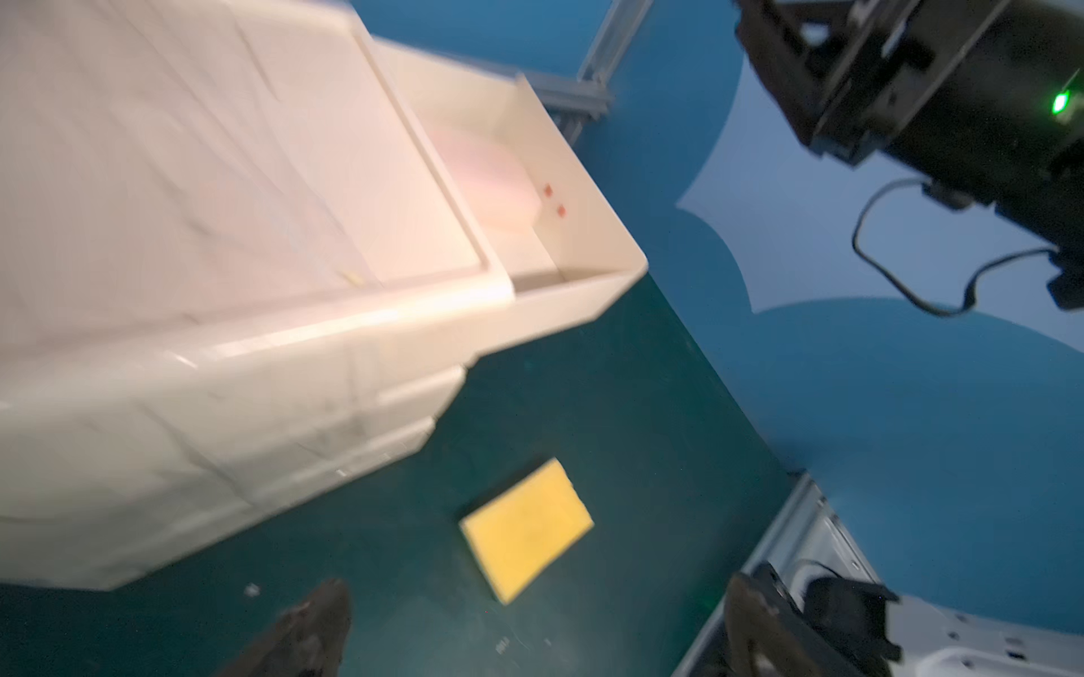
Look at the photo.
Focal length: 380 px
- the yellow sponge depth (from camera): 335 millimeters
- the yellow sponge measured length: 110 millimeters
